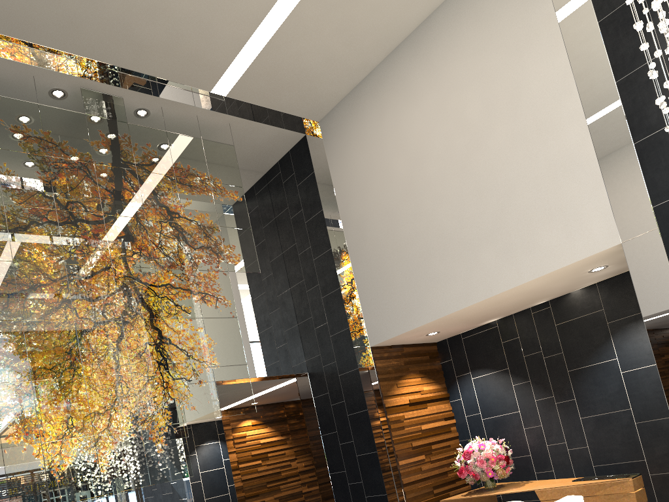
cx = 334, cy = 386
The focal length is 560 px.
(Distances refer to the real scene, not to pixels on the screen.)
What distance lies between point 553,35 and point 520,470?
474cm

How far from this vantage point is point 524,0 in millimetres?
5243

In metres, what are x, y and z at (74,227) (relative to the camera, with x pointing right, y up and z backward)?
(-2.59, 1.59, -5.61)

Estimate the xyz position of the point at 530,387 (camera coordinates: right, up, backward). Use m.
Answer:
(2.43, -0.02, -6.97)

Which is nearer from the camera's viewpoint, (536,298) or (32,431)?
(32,431)

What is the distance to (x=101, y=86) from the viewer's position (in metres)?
6.06

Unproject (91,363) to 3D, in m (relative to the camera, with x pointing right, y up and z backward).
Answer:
(-2.33, 0.22, -5.42)

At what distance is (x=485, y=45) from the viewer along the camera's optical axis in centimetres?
559

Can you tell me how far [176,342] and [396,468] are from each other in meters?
3.07

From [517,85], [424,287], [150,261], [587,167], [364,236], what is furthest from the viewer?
[364,236]

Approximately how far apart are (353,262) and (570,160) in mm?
2944

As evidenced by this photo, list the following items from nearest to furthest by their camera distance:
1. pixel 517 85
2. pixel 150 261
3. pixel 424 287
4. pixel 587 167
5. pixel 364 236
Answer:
pixel 587 167
pixel 517 85
pixel 150 261
pixel 424 287
pixel 364 236

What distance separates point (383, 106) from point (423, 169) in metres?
1.05

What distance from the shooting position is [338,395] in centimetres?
776

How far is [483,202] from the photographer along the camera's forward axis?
5.77 m

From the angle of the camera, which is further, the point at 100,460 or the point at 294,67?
the point at 294,67

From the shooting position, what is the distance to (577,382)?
652 cm

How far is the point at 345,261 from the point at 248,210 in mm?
1870

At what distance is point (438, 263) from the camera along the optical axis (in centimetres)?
627

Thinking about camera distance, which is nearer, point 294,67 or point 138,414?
point 138,414

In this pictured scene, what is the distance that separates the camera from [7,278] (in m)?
5.12

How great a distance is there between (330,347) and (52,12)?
4.64 m

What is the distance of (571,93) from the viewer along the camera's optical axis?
197 inches
